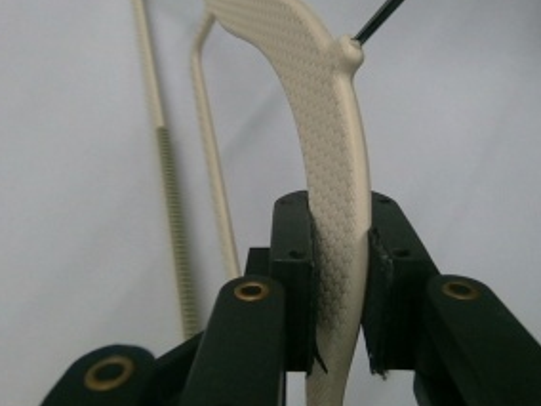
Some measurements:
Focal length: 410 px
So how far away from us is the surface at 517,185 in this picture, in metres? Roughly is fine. approx. 0.19 metres
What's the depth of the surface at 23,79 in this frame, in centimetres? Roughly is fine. approx. 24 centimetres
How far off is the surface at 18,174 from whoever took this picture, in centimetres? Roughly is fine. approx. 21 centimetres
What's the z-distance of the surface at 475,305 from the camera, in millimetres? approx. 60 millimetres
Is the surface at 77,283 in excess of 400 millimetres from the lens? no
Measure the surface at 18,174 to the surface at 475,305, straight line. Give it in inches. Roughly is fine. approx. 9 inches
